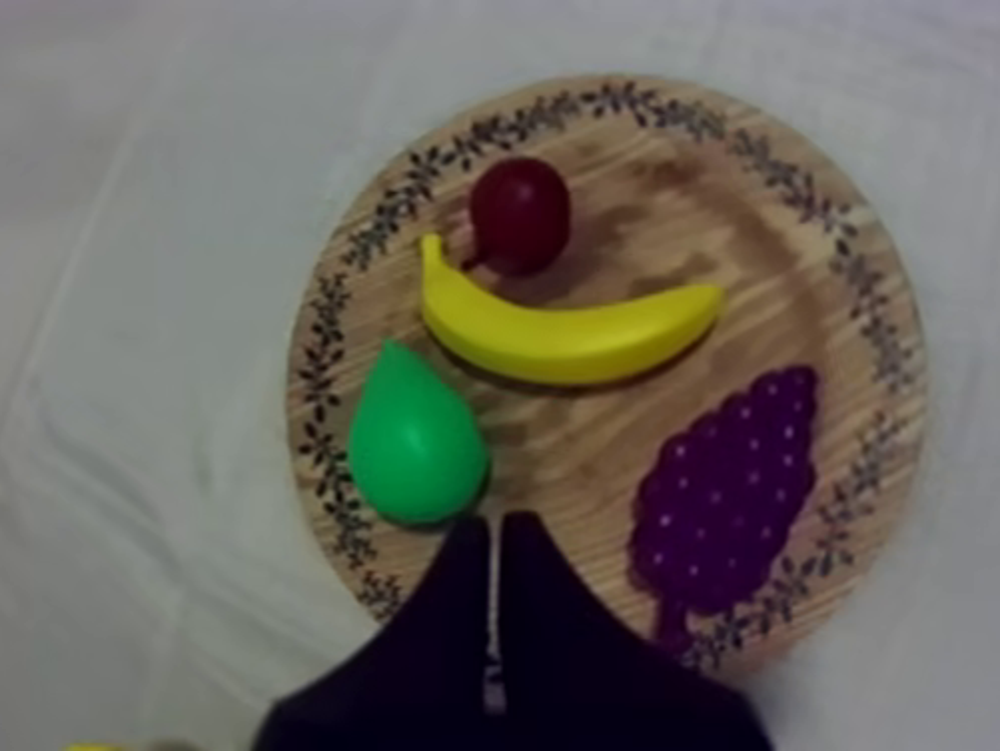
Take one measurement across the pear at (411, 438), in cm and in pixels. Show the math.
True size ≈ 6.3 cm
Endpoints: (356, 489), (458, 396)
Size in the image = √((458 − 356)² + (489 − 396)²) = 138 px
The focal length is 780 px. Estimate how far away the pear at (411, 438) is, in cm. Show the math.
Distance = focal length × true size / size in the image = 780 × 6.3 / 138 = 35.6 cm
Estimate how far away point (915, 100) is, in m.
0.356
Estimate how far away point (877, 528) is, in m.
0.313
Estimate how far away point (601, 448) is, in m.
0.371
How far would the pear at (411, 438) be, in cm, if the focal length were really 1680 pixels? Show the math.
Distance = focal length × true size / size in the image = 1680 × 6.3 / 138 = 76.7 cm
